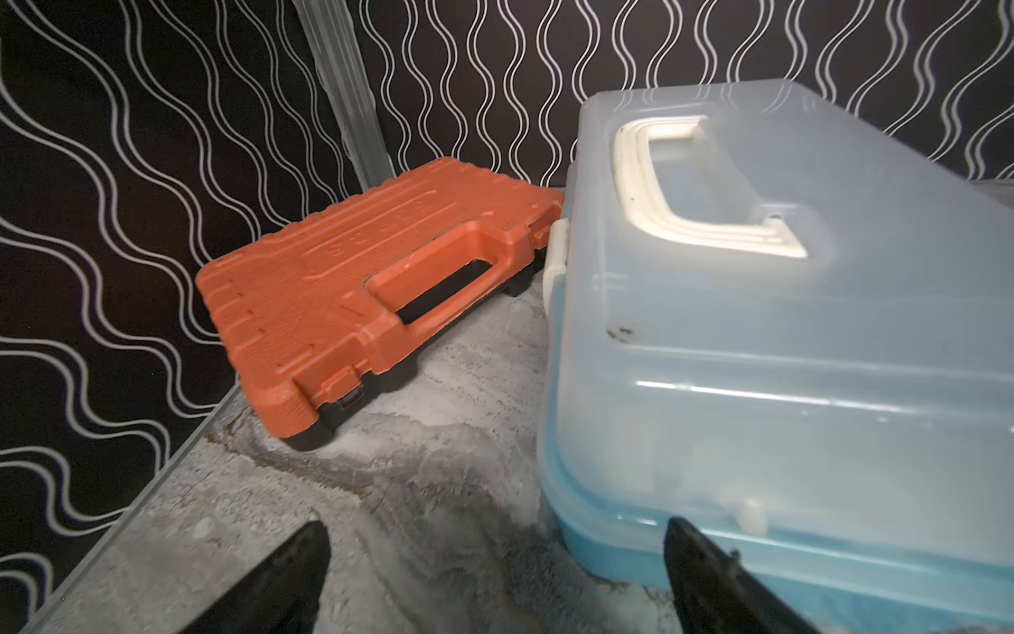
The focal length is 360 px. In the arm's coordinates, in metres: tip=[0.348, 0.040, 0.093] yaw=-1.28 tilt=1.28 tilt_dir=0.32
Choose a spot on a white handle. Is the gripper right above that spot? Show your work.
White handle: pixel (769, 236)
Spot straight below the gripper: (520, 582)
Error right in the picture ≈ 0.099 m
Error up in the picture ≈ 0.073 m
Picture right, in the arm's axes = (cos(yaw), sin(yaw)) = (cos(-1.28), sin(-1.28)) = (0.287, -0.958)
Picture up, in the arm's axes = (-sin(yaw), cos(yaw)) = (0.958, 0.287)
Move = error right × picture right + error up × picture up = 0.099 × (0.287, -0.958) + 0.073 × (0.958, 0.287) = (0.098, -0.074) m
New position = tip + move = (0.348, 0.040) + (0.098, -0.074) = (0.446, -0.034) m
Length of the move = √(0.098² + (-0.074)²) = 0.123 m
Lined up (within 0.02 m)? 0.123 ≥ 0.02, so no
